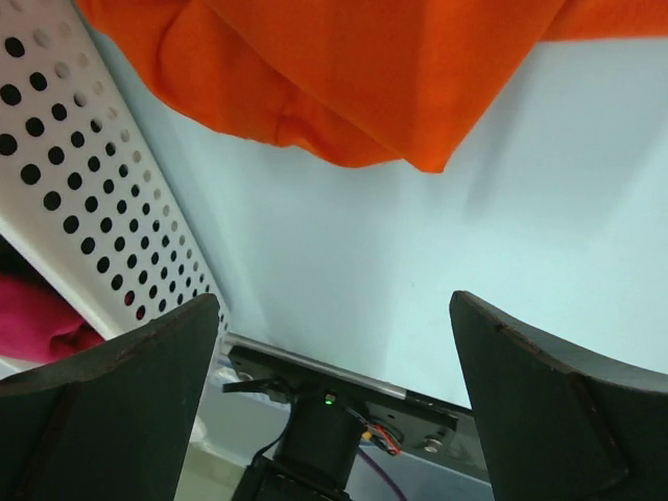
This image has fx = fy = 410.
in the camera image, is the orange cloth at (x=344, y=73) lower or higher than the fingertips higher
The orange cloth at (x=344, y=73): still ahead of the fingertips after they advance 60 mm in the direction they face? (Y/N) N
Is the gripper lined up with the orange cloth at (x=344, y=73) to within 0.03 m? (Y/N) N
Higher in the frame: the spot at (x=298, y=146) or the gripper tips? the spot at (x=298, y=146)
